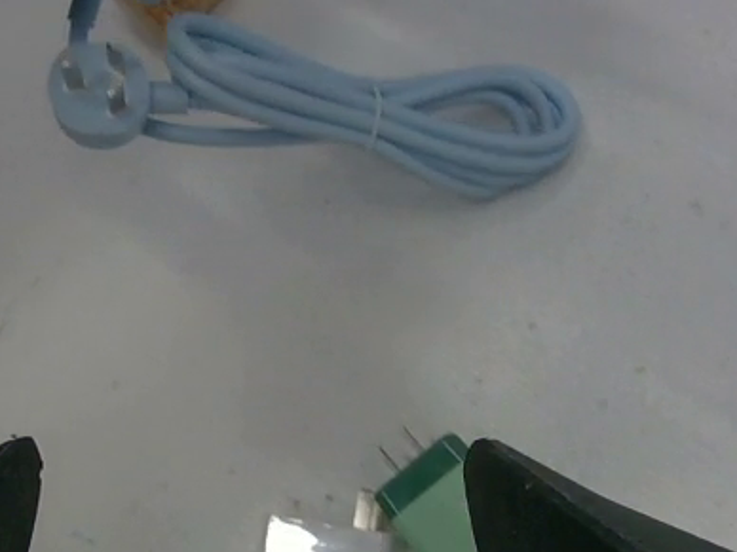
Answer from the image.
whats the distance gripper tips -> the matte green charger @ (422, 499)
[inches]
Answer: 5.8 inches.
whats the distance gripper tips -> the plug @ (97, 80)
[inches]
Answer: 7.2 inches.
